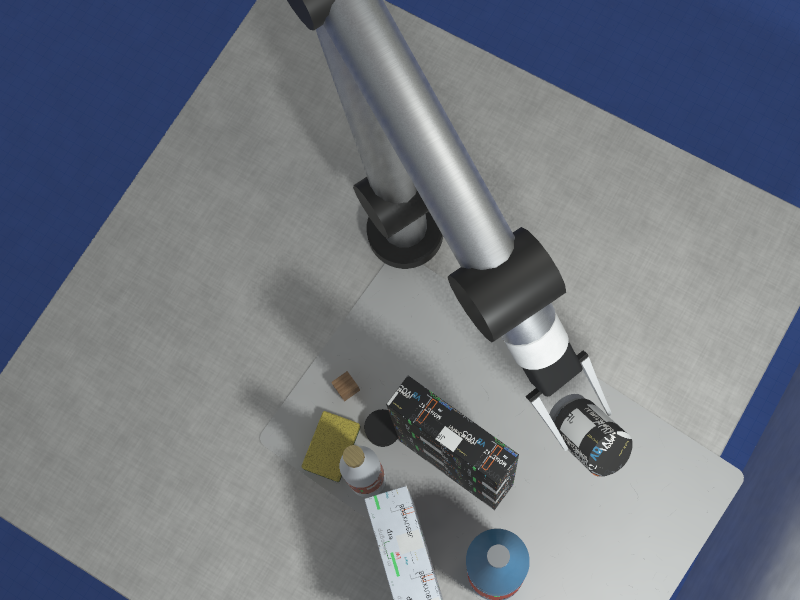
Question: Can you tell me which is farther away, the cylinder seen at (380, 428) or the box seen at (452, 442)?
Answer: cylinder

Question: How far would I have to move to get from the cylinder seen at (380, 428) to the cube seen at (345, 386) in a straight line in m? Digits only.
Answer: 0.09

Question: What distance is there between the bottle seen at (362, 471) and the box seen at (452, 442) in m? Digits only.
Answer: 0.19

